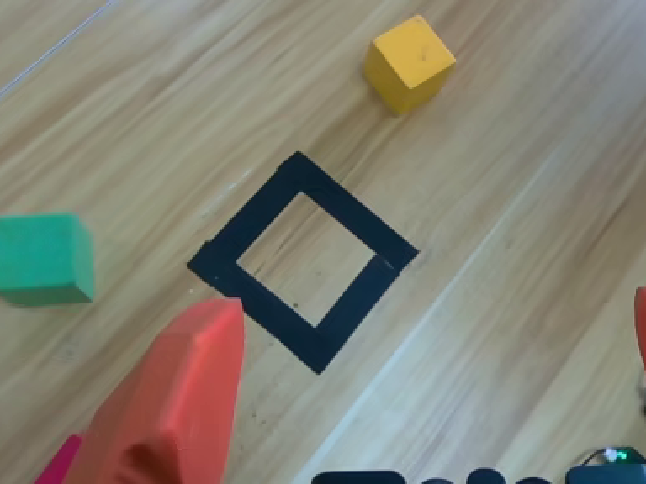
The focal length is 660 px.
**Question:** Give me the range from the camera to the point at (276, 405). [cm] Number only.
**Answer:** 38.7

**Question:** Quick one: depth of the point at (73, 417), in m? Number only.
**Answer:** 0.376

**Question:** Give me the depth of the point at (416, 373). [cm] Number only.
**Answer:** 40.0

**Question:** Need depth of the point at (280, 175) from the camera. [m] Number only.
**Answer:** 0.430

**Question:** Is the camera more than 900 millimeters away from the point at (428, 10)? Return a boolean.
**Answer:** false

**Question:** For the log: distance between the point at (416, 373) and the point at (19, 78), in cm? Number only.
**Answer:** 30.3

